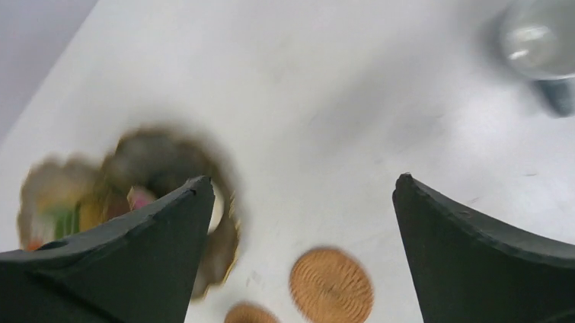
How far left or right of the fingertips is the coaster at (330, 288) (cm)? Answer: right: 3.3
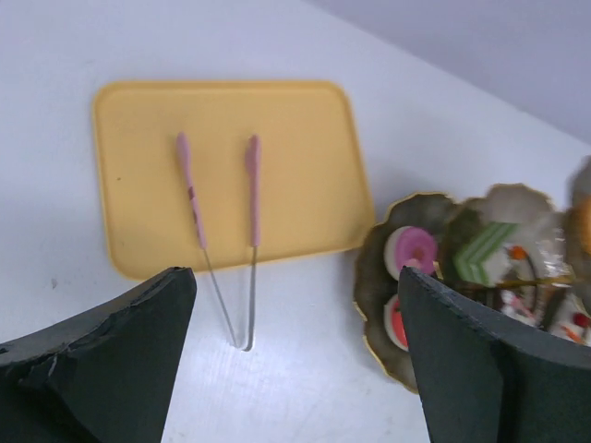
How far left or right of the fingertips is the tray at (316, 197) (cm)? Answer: right: 2.2
